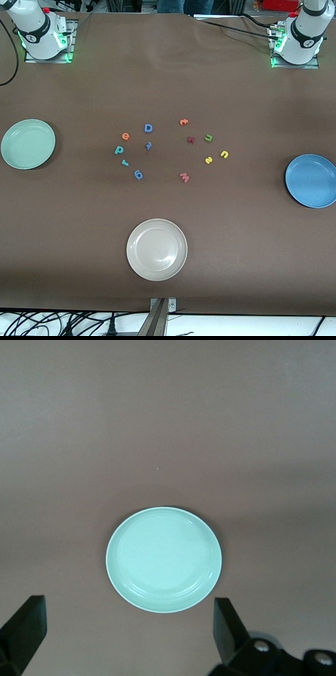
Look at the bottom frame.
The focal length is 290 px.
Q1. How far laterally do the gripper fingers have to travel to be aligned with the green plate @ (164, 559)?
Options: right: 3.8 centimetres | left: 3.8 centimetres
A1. right: 3.8 centimetres

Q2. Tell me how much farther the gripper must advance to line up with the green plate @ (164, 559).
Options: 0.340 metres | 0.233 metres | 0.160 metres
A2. 0.340 metres

